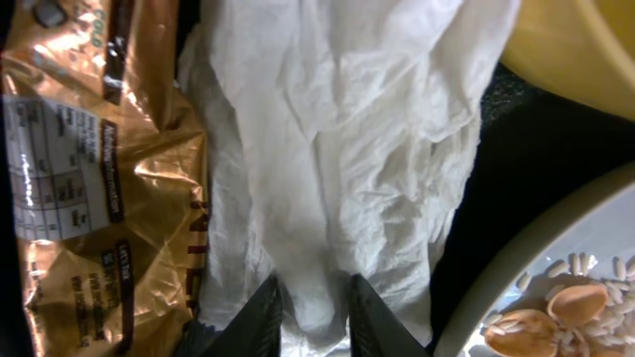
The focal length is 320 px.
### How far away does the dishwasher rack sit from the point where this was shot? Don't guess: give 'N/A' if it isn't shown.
N/A

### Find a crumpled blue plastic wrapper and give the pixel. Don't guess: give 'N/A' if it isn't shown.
N/A

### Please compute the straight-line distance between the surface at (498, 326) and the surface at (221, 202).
93 mm.

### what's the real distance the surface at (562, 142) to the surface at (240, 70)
92 mm.

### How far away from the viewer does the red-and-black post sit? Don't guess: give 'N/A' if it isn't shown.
N/A

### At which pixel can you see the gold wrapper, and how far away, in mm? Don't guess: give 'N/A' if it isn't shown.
(99, 198), 69 mm

